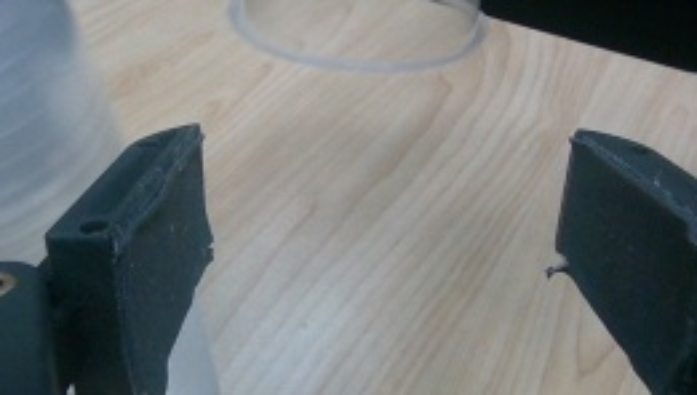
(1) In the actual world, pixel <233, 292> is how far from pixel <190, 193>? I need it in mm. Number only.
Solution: 152
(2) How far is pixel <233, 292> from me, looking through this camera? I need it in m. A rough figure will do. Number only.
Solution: 0.24
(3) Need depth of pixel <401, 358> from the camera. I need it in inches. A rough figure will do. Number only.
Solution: 9
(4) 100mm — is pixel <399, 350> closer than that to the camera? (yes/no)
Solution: no
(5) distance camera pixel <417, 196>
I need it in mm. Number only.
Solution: 279
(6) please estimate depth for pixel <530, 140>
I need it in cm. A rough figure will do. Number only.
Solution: 31
